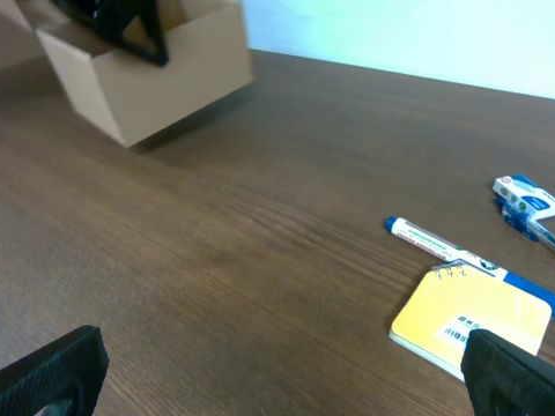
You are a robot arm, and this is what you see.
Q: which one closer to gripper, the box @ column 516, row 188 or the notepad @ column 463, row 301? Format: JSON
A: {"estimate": "notepad"}
